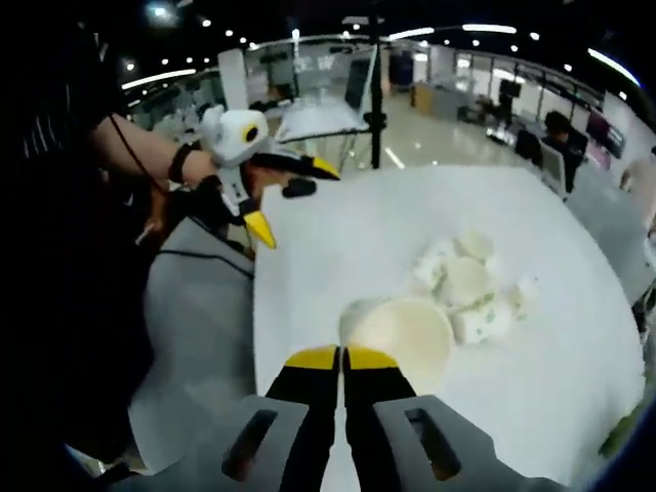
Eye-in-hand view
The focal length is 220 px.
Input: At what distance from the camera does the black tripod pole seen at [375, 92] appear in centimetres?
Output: Approximately 57 centimeters
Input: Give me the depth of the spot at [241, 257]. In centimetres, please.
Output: Approximately 40 centimeters
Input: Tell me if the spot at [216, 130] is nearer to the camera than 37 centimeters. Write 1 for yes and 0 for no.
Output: 1
